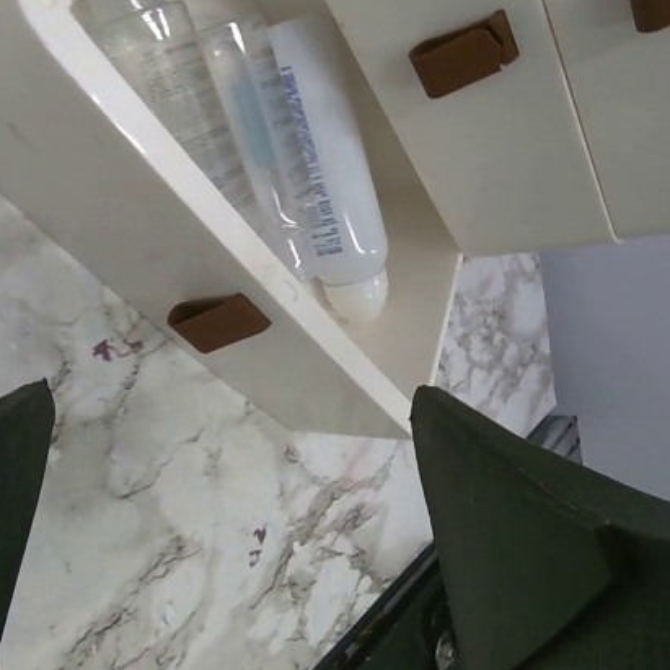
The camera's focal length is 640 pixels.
1. The open drawer at (x=59, y=198) would vanish from the frame earliest under a pan in which direction, right or left?
right
2. To drag the open drawer at (x=59, y=198) toward the centre of the photo, which way should it be pulled, left or right?
right
